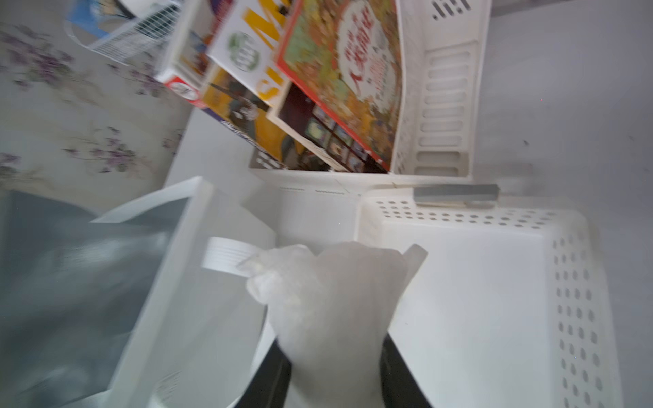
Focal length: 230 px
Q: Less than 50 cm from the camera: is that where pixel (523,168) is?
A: Yes.
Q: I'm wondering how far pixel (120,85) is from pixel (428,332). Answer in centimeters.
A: 84.8 cm.
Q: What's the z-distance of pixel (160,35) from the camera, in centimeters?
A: 39.2 cm.
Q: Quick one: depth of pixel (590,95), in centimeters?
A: 28.3 cm.
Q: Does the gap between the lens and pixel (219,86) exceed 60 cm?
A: No.
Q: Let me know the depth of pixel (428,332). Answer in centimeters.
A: 28.2 cm.
